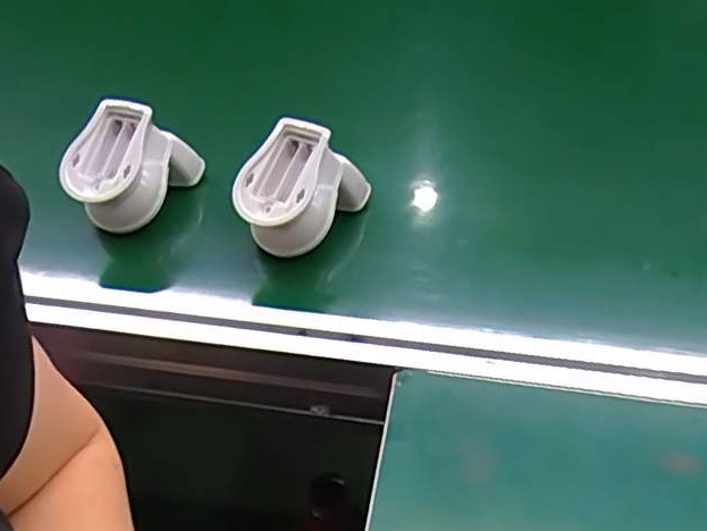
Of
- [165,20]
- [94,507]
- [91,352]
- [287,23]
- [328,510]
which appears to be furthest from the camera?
[165,20]

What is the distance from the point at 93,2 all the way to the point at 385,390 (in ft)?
3.560

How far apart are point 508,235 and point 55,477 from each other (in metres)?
0.862

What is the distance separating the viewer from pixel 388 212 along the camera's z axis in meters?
1.175

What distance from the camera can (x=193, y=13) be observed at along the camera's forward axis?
1119 millimetres

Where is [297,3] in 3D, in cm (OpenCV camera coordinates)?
(-7.9, -37.4, 97.5)

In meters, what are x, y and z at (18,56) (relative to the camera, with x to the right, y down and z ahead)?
(-0.614, -0.384, 1.263)

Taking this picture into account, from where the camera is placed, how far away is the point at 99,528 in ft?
1.125

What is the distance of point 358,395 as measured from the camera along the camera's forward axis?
0.443 meters

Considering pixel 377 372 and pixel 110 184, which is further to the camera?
pixel 110 184

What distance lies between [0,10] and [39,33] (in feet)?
0.305

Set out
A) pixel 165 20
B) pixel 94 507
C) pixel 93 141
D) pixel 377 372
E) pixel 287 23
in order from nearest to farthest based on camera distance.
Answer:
pixel 94 507, pixel 377 372, pixel 93 141, pixel 287 23, pixel 165 20

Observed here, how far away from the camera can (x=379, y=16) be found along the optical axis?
2.635ft

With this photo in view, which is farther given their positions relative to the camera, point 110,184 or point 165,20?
point 165,20

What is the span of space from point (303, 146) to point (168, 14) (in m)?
0.786

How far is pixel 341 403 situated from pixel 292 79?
0.672 metres

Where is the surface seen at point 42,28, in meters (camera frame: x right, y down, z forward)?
(-0.565, -0.430, 1.252)

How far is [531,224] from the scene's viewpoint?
1.010 metres

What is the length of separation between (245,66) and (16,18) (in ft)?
1.649

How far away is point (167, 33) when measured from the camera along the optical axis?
3.780 feet

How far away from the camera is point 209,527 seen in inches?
38.63

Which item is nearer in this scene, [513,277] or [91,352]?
[91,352]

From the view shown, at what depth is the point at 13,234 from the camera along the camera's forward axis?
282mm
